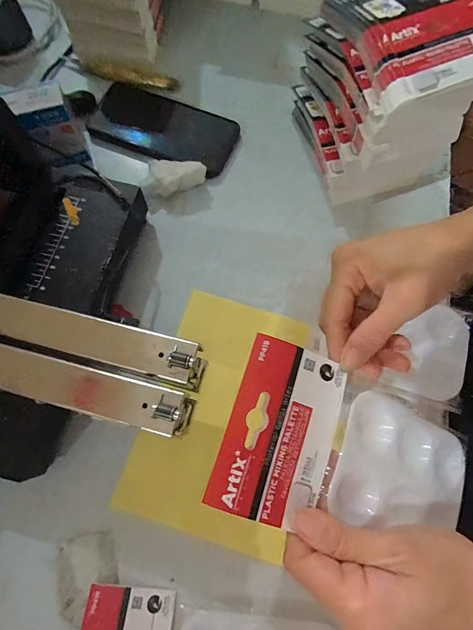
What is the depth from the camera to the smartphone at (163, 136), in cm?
38.3
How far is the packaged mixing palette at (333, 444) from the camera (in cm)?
21.4
